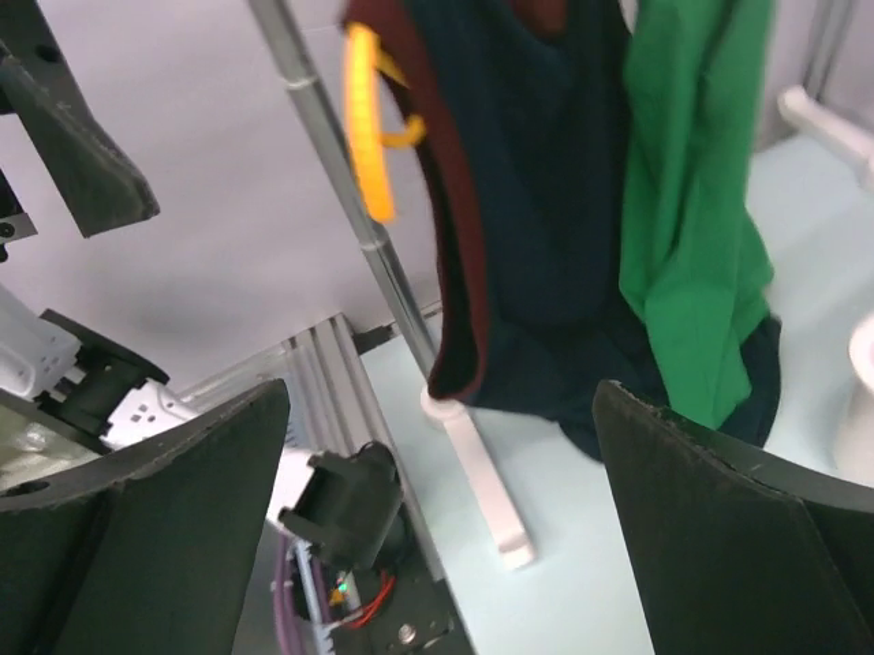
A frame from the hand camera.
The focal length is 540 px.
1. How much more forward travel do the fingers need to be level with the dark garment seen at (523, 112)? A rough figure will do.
23 cm
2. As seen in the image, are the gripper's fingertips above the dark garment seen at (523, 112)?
No
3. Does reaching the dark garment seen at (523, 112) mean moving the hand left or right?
Right
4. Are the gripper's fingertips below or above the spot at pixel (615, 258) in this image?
Below
